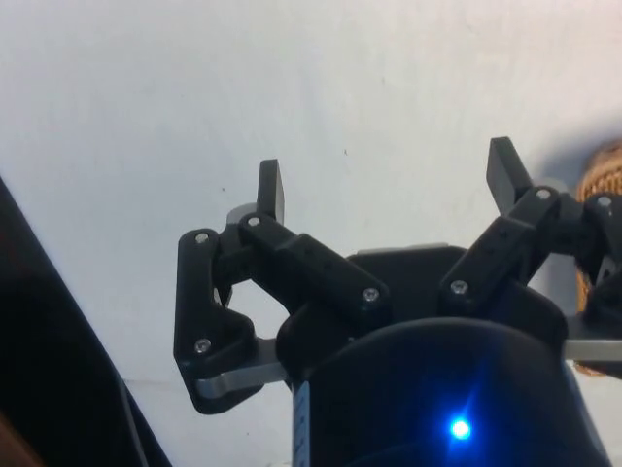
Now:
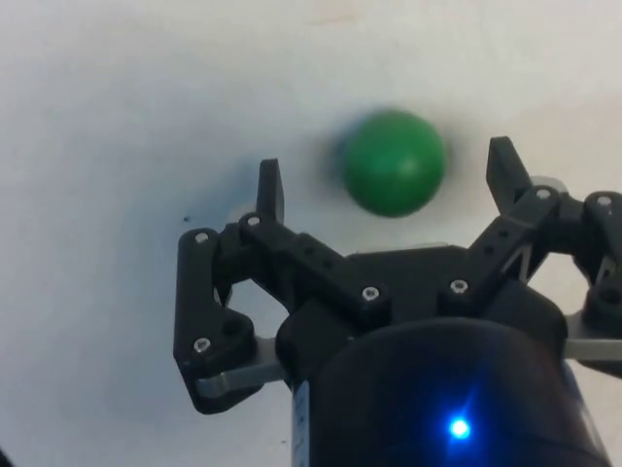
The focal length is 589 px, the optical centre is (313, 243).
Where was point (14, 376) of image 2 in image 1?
[15, 109]
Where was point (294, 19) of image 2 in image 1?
out of view
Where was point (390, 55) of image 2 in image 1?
out of view
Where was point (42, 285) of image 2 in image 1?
[37, 25]
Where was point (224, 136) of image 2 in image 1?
out of view
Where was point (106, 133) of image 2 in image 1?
out of view
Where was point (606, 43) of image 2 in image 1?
out of view
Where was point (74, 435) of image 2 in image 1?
[61, 170]
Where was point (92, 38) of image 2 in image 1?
out of view
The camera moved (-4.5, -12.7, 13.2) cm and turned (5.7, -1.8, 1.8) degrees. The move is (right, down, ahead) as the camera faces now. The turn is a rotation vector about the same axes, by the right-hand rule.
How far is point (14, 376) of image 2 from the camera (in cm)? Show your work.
In image 1: (15, 109)
Lens distortion: small
With the camera's turn undone = (15, 109) rotated by (-5.7, 1.8, -1.8) degrees = (40, 180)
Shift in y = 180 − 376 = -196 px
Pixels from centre = 180 − 243 = -63 px
Depth = (focal length × move down − pixels from centre × move ahead) ÷ shift = (589 × (-12.7) − (-63) × 13.2) ÷ (-196) = (-7480.3 − (-831.6)) ÷ (-196) = -6648.7 ÷ (-196) = 33.9 cm
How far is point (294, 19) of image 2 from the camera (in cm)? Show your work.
In image 1: out of view, so can't triangulate
Depth by eye ≈ 23.7 cm
